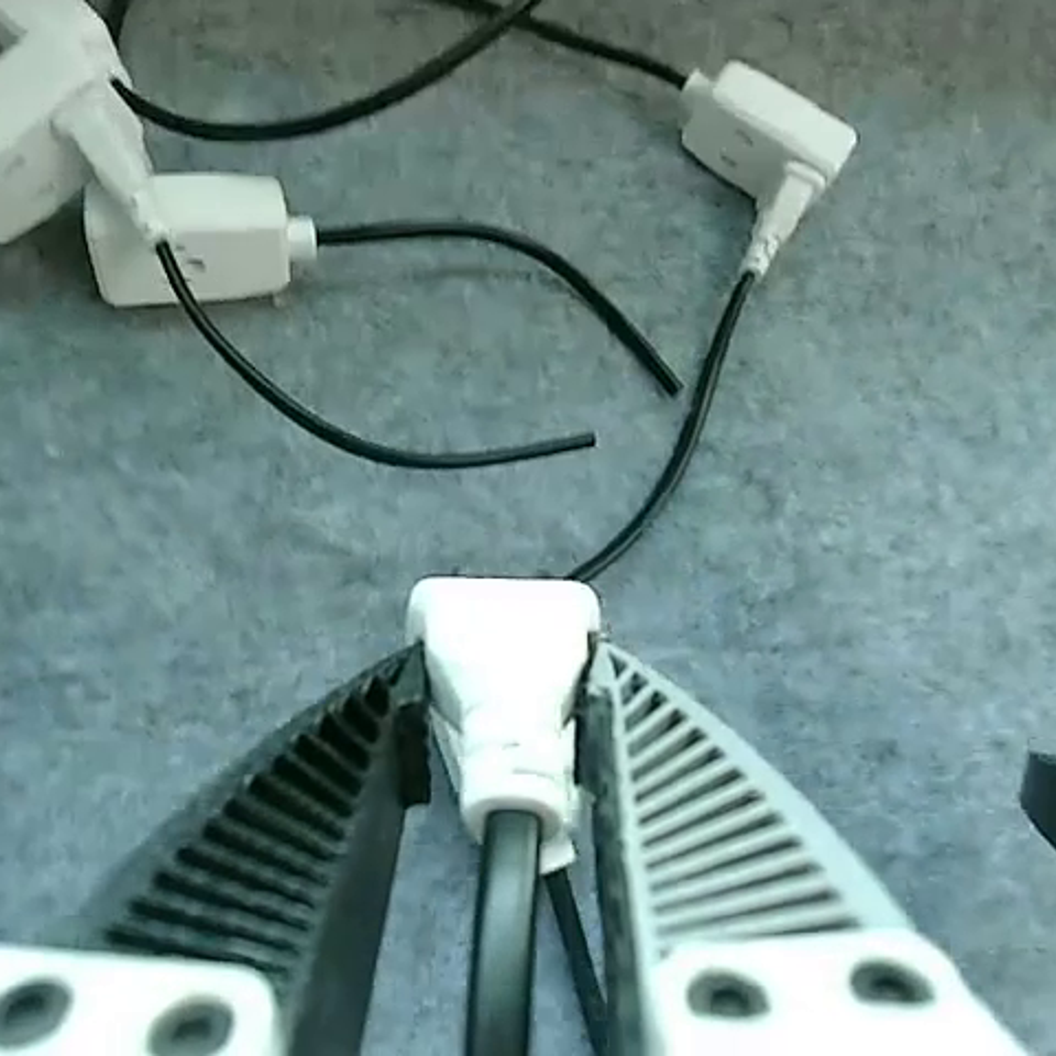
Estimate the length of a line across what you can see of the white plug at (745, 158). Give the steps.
Physical span ≈ 5.1 cm
Edge pixels: (686, 115), (810, 206)
Span in the image = √((810 − 686)² + (206 − 115)²) = 154 px
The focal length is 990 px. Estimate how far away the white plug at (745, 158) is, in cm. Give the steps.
Depth = focal length × physical span ÷ span in the image = 990 × 5.1 ÷ 154 = 32.8 cm
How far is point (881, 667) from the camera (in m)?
0.270
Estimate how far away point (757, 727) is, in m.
0.256
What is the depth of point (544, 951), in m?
0.224
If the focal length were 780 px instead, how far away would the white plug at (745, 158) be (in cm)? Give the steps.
Depth = focal length × physical span ÷ span in the image = 780 × 5.1 ÷ 154 = 25.8 cm
